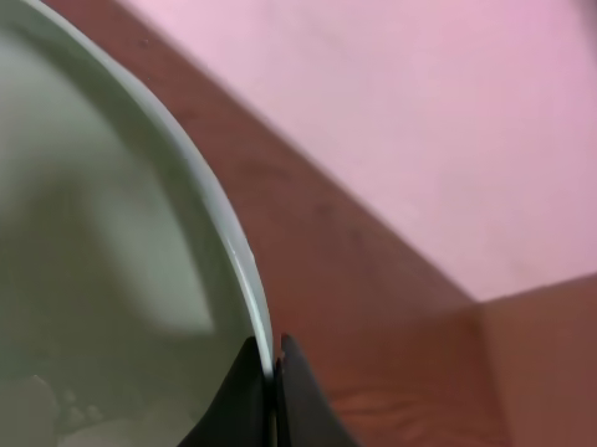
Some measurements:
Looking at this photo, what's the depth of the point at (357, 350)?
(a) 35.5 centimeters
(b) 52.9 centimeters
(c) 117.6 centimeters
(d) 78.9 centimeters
b
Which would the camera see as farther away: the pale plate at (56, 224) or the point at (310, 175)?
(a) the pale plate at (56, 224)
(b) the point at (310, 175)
b
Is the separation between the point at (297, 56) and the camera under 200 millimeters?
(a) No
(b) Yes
a
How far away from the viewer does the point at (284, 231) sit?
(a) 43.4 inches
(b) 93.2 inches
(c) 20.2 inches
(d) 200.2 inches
c
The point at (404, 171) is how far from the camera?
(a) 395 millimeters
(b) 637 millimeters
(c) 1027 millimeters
b
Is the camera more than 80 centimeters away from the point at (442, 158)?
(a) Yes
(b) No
b
